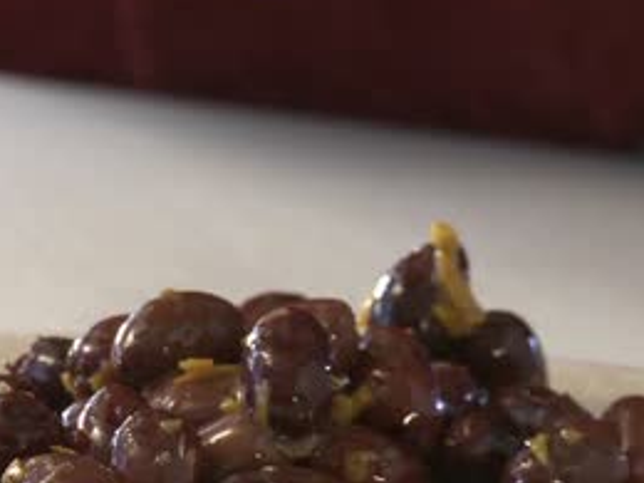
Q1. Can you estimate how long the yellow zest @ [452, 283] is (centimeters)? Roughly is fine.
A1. 2 centimeters.

